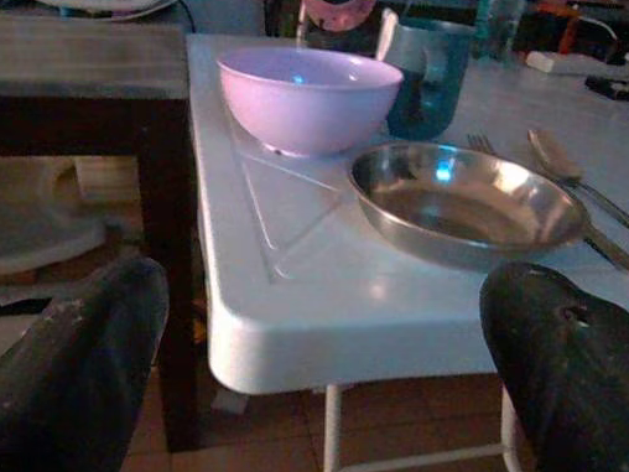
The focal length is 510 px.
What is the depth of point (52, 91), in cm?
51.7
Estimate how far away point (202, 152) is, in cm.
40.4
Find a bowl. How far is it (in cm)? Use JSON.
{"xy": [310, 103], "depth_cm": 33.7}
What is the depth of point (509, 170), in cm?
34.2
